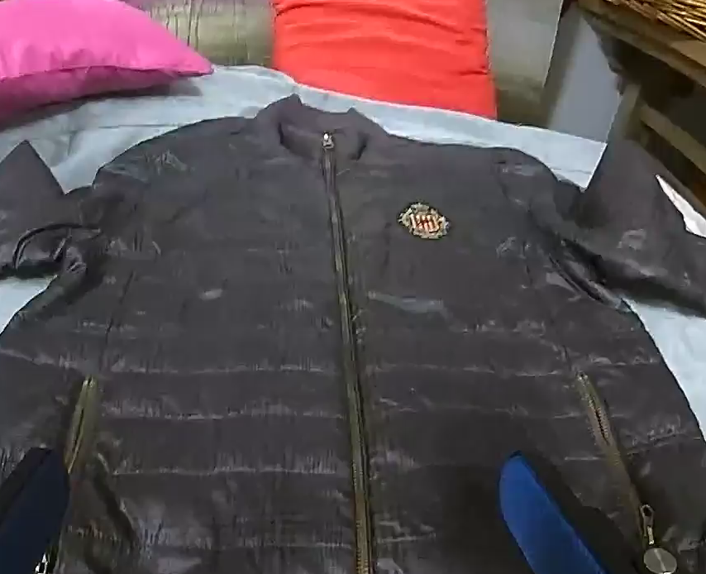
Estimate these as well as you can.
The camera is separated from pixel (335, 107) by 71.8 centimetres.
The estimated distance from pixel (495, 443) to pixel (331, 569) is 12.0 centimetres.
Between pixel (23, 2) and pixel (238, 432), the lens is nearest to pixel (238, 432).
Along the camera's viewing axis, pixel (584, 92) is 113.2 centimetres out.
